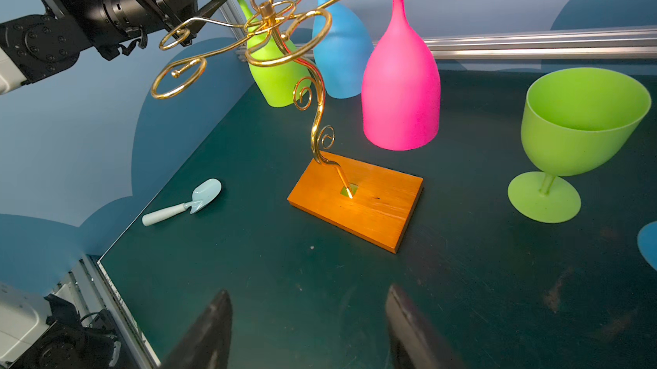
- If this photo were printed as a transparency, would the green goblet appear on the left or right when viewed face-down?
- left
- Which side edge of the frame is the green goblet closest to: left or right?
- right
